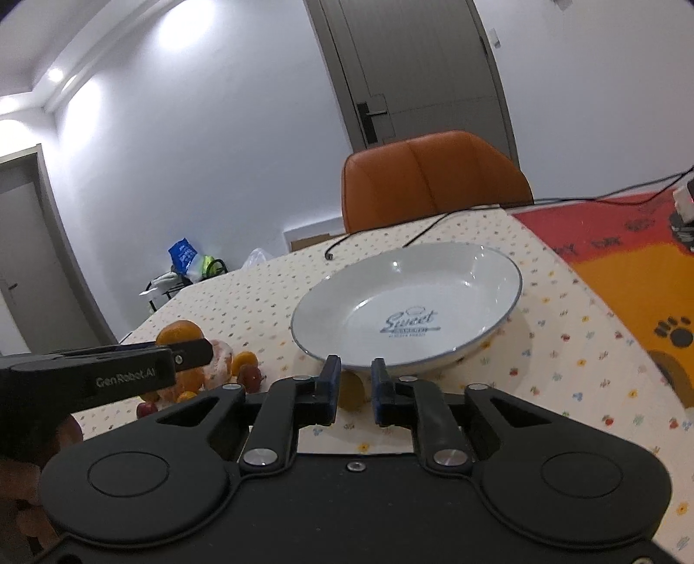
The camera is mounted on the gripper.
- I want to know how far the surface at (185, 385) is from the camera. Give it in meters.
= 0.27
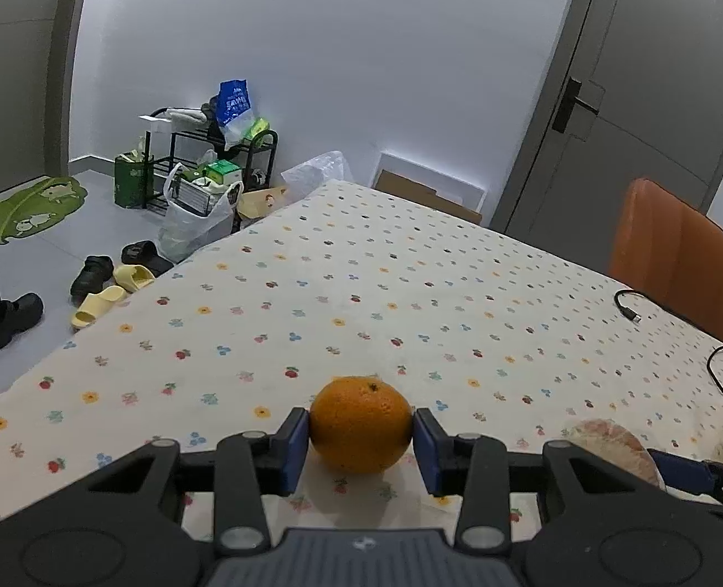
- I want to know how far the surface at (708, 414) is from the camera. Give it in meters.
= 0.28
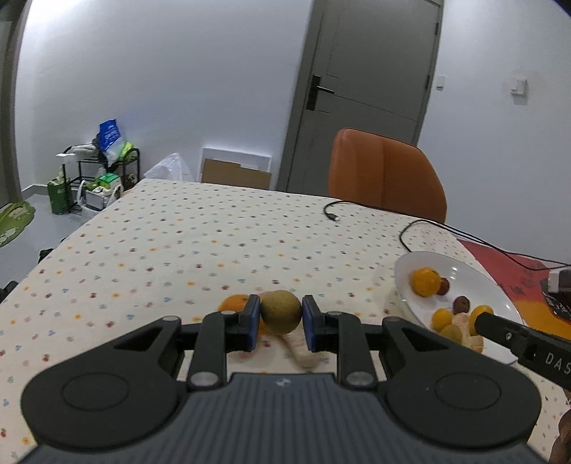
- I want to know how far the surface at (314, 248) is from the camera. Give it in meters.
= 0.37
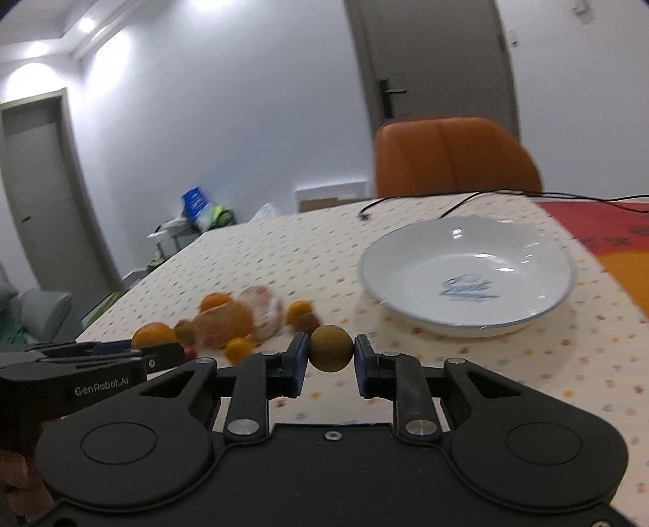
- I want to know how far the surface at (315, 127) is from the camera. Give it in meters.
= 1.65
